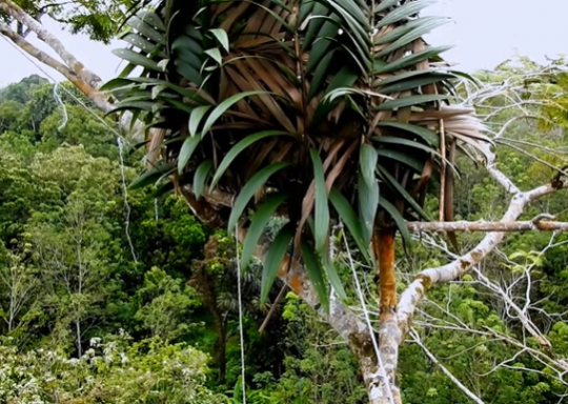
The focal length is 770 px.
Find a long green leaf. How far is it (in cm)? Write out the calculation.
Position in the image: (320, 203)
Opposite edges: (315, 149), (323, 255)
Size in pixels = √((323 - 315)² + (255 - 149)²) = 106 px
Real size ≈ 62.8 cm
Depth = focal length × real size / size in pixels = 770 × 62.8 / 106 = 456.2 cm
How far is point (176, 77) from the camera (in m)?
5.336
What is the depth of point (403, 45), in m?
5.065
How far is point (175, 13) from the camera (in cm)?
523.0
